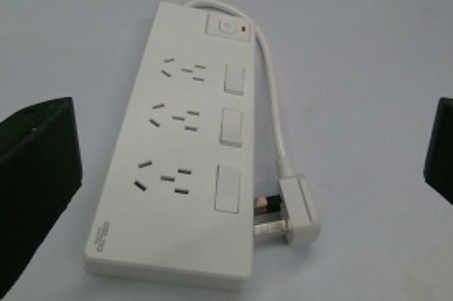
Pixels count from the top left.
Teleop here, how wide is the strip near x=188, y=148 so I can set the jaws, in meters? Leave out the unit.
0.115
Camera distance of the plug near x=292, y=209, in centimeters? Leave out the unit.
19.9
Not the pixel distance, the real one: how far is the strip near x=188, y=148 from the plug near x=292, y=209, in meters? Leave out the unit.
0.071
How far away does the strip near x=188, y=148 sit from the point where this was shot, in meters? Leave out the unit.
0.220
